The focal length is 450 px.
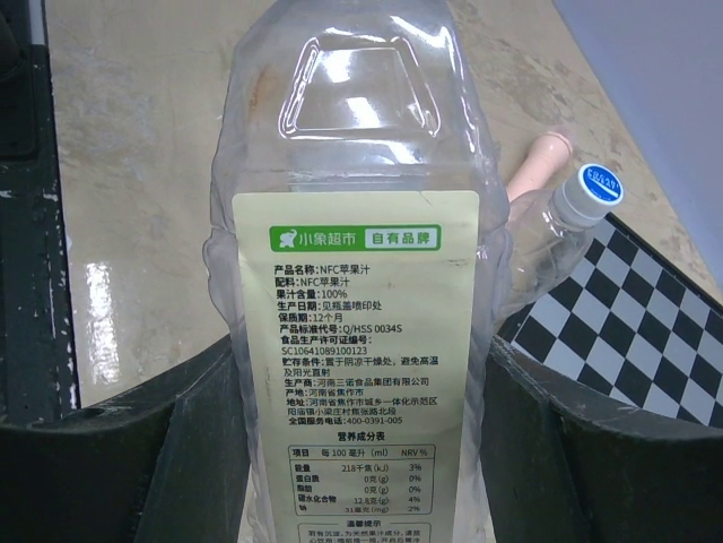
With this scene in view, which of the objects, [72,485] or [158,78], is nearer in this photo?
[72,485]

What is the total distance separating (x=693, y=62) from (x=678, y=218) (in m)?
0.203

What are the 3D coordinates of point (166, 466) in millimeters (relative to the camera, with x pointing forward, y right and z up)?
(75, -35, -32)

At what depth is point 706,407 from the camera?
0.450 metres

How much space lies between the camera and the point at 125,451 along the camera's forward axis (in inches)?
2.47

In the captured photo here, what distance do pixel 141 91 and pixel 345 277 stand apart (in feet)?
1.447

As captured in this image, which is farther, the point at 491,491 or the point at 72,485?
the point at 491,491

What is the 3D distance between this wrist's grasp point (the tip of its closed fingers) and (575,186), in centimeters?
16.9

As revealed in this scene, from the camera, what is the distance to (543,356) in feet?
1.373

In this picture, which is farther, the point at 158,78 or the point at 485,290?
the point at 158,78

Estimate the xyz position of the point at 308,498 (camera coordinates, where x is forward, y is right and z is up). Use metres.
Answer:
(0.118, -0.016, -0.059)

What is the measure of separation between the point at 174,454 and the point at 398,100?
0.276ft

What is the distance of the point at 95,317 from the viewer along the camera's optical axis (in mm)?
341

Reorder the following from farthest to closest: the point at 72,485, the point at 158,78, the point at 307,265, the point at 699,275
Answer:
the point at 699,275 → the point at 158,78 → the point at 307,265 → the point at 72,485

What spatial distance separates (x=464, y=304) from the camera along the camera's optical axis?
0.324 feet

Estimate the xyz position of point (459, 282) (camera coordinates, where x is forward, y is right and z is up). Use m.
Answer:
(0.097, 0.019, -0.001)

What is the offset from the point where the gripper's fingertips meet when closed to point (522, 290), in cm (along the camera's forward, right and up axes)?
(16.2, 10.8, 1.0)

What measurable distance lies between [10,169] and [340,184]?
404 millimetres

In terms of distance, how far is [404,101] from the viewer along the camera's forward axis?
0.099m

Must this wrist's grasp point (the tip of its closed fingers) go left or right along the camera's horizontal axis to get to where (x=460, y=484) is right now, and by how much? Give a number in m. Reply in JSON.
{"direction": "right", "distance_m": 0.026}

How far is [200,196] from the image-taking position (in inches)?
15.97

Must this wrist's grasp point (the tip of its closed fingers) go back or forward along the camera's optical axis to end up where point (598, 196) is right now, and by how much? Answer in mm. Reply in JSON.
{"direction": "forward", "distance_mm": 95}

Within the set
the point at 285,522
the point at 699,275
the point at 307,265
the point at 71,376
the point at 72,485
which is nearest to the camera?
the point at 72,485

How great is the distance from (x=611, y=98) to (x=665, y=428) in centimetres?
73.1

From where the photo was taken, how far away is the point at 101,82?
1.388 ft

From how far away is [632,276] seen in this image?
0.493m

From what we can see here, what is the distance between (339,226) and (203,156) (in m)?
0.379
